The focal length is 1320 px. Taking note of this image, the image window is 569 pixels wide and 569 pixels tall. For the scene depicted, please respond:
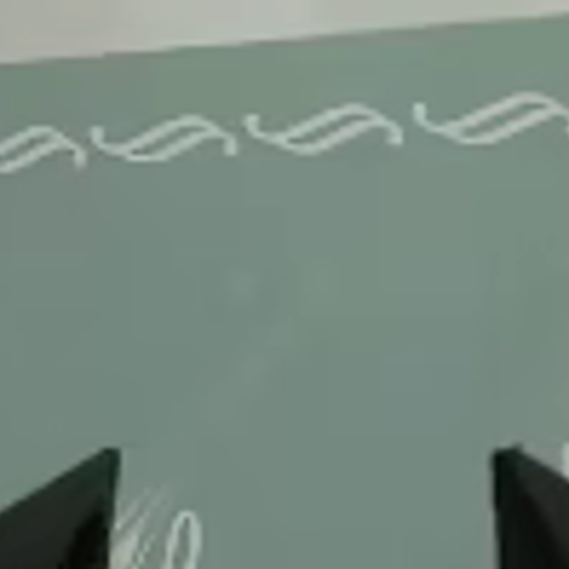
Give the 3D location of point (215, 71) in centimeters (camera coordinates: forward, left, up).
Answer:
(27.0, 1.4, 4.4)

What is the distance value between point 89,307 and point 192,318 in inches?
0.99

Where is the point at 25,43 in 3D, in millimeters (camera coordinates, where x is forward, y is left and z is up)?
(282, 55, 52)

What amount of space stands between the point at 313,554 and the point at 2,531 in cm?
14.9

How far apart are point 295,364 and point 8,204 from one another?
0.074 m

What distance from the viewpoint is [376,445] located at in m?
0.286

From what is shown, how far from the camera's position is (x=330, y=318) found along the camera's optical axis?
0.917 feet

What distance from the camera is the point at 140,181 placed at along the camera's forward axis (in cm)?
28.3

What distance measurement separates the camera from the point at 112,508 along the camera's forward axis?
0.188 meters

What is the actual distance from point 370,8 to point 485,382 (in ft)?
0.262

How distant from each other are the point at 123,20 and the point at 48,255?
5.7cm

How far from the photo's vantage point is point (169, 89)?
27.5 centimetres

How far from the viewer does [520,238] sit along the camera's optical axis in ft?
0.855

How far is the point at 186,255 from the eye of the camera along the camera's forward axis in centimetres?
28.6

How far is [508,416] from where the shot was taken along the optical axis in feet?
0.897

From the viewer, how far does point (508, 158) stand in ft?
0.841

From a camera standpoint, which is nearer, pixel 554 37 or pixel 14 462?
pixel 554 37

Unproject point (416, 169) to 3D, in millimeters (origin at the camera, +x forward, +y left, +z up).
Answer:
(263, -26, 23)
